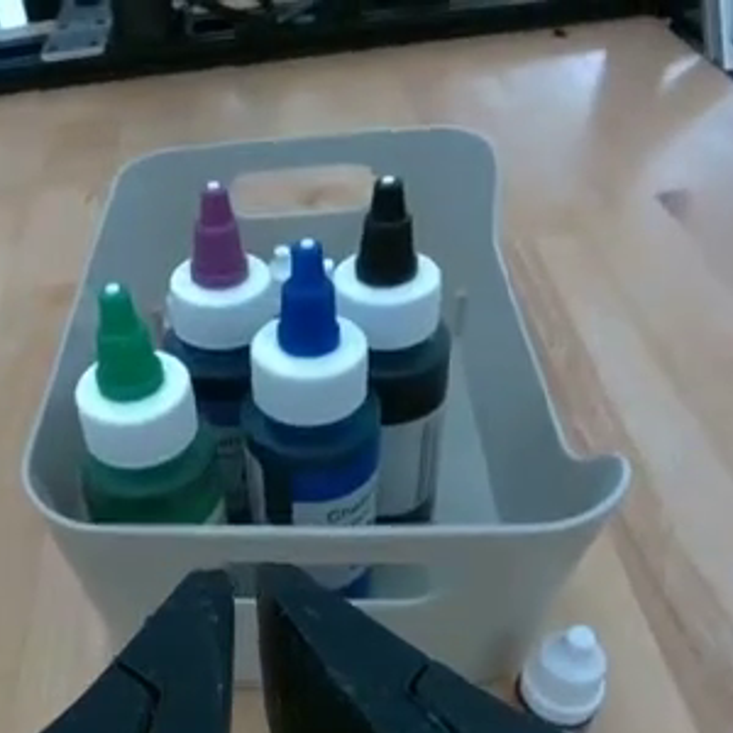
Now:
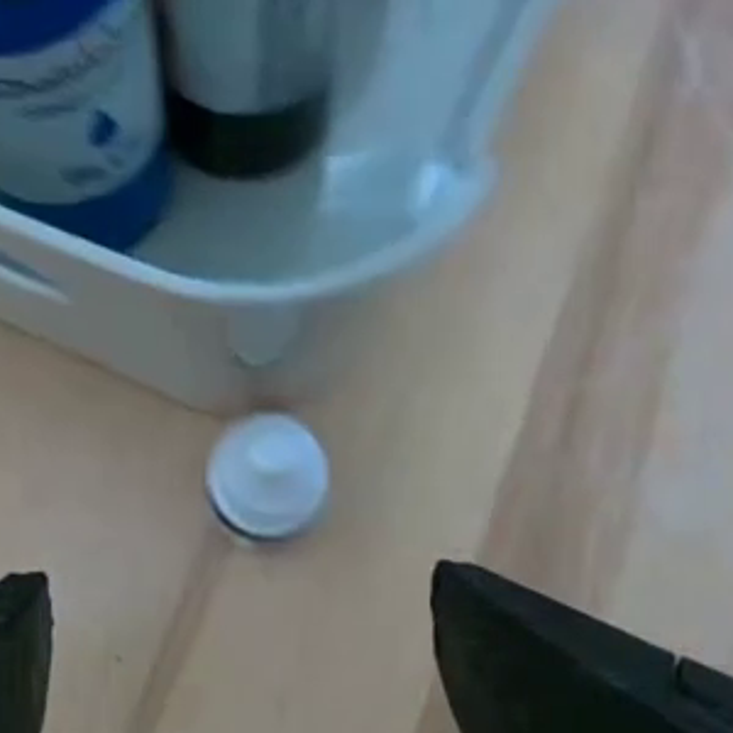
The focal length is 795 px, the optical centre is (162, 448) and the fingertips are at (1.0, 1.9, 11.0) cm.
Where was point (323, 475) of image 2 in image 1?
[602, 655]
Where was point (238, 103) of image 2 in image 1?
[407, 505]
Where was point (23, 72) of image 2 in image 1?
[348, 503]
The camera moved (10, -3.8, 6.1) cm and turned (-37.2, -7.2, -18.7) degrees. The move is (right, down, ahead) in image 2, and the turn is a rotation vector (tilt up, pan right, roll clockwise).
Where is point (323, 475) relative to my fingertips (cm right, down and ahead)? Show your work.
Match in image 1: (602, 655)
Lens distortion: small
Without the rotation = (602, 655) rotated by (37.2, 7.2, 18.7) degrees = (727, 287)
Parallax in x = 727 - 323 = 404 px
Pixels from centre = 727 - 162 = 565 px
Depth = (focal length * move right - pixels from centre * move ahead) / parallax = (795 * 10 - 565 * 6.1) / 404 = (7950 - 3446.5) / 404 = 4503.5 / 404 = 11.1 cm
Right of the camera = (x - centre x) * depth / focal length = (323 - 162) * 11.1 / 795 = 2.2 cm
Down from the camera = (y - centre y) * depth / focal length = (475 - 448) * 11.1 / 795 = 0.4 cm
Offset = (right, down, depth) - fingertips = (2.2, 0.4, 11.1) - (1.0, 1.9, 11.0) = (1.2, -1.5, 0.1) cm
Would closing now pinch that exact spot? maybe
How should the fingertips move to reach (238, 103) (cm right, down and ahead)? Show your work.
Match in image 1: (407, 505)
Lens distortion: small
Without the rotation = (407, 505) rotated by (37.2, 7.2, 18.7) degrees = (628, 51)
Parallax in x = 628 - 238 = 390 px
Pixels from centre = 628 - 162 = 466 px
Depth = (focal length * move right - pixels from centre * move ahead) / parallax = (795 * 10 - 466 * 6.1) / 390 = (7950 - 2842.6) / 390 = 5107.4 / 390 = 13.1 cm
Right of the camera = (x - centre x) * depth / focal length = (238 - 162) * 13.1 / 795 = 1.3 cm
Down from the camera = (y - centre y) * depth / focal length = (103 - 448) * 13.1 / 795 = -5.7 cm
Offset = (right, down, depth) - fingertips = (1.3, -5.7, 13.1) - (1.0, 1.9, 11.0) = (0.3, -7.6, 2.1) cm
Would closing now pinch that exact spot? no
